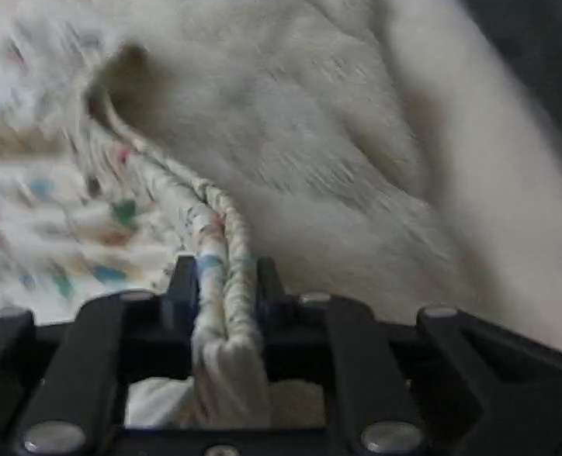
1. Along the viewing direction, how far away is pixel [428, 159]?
Estimated at 298 mm.
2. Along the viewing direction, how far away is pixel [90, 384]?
Estimated at 69 mm.
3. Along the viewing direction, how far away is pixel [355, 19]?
Estimated at 372 mm.
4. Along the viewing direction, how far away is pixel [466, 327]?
Estimated at 89 mm.
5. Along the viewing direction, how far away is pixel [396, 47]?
Estimated at 364 mm.
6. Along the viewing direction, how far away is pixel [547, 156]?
Estimated at 274 mm.
